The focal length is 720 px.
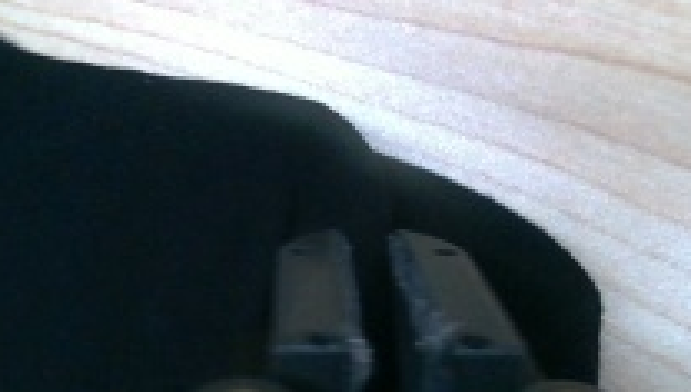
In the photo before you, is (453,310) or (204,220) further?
(204,220)

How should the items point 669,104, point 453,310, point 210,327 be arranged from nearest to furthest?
point 453,310
point 210,327
point 669,104

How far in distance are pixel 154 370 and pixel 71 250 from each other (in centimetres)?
2.8

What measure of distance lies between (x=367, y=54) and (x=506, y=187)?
0.124 ft

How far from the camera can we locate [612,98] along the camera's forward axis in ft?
0.43

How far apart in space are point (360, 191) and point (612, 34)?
61mm

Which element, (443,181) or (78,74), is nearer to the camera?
(443,181)

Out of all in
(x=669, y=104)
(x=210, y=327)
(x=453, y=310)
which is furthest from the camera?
(x=669, y=104)

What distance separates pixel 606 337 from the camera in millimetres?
110

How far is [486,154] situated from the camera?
131 mm

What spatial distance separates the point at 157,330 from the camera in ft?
0.36

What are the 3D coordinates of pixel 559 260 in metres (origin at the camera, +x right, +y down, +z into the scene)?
(0.032, 0.010, 0.111)

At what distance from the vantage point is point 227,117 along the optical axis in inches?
4.95

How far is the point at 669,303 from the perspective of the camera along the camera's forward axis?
0.385 feet

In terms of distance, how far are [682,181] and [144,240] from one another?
0.09 metres

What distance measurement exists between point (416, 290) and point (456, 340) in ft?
0.04

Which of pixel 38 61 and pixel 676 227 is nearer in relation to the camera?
pixel 676 227

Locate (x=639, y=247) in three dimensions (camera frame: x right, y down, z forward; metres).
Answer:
(0.048, 0.009, 0.122)

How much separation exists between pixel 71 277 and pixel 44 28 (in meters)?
0.07

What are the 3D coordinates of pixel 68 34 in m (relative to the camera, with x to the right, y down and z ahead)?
(-0.060, -0.035, 0.155)

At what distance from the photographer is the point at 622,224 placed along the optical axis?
123 millimetres

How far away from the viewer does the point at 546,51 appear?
13.8cm

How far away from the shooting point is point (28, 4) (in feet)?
0.53
